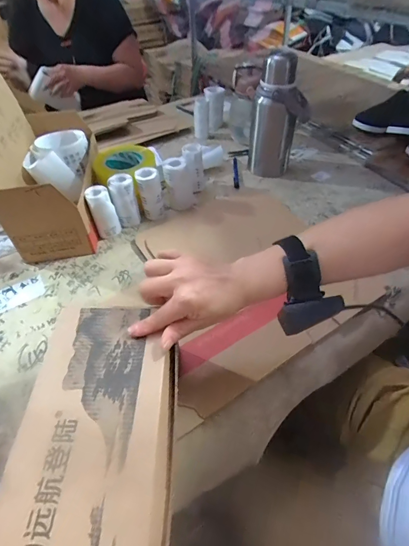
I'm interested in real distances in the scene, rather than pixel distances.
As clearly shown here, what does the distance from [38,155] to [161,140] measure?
1.246ft

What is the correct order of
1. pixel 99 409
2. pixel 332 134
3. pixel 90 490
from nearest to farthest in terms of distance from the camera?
1. pixel 90 490
2. pixel 99 409
3. pixel 332 134

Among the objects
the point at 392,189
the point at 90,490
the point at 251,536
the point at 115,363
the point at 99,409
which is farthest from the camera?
the point at 392,189

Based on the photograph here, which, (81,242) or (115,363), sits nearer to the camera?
(115,363)

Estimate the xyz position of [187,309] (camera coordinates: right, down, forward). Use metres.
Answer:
(-0.018, 0.037, 0.325)

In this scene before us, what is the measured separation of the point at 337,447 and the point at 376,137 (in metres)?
0.797

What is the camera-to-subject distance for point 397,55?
2075mm

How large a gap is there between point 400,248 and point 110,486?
1.127ft

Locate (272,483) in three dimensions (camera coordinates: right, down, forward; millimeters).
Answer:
(106, 326, 496)

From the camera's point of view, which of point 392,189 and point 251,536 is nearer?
point 251,536

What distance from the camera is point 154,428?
291 mm

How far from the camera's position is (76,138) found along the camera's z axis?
28.52 inches

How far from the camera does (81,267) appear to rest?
582 mm

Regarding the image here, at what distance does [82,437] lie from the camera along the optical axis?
0.284 meters

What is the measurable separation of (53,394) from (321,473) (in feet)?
1.360

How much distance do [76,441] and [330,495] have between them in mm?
390

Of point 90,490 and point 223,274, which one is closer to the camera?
point 90,490

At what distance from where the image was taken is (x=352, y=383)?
0.565 m

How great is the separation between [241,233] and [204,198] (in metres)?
0.140

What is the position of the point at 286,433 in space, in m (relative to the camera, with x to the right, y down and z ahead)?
(0.139, 0.269, 0.536)

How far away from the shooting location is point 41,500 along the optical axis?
0.257 metres

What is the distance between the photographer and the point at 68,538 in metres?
0.242

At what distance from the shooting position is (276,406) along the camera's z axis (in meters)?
0.434
